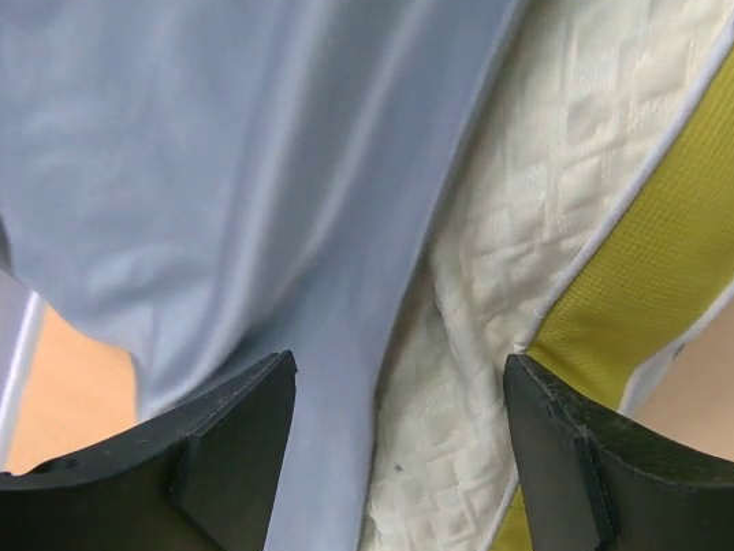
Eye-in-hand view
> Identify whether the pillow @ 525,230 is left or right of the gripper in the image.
right
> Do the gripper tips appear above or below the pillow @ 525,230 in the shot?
below
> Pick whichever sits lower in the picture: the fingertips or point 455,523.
point 455,523
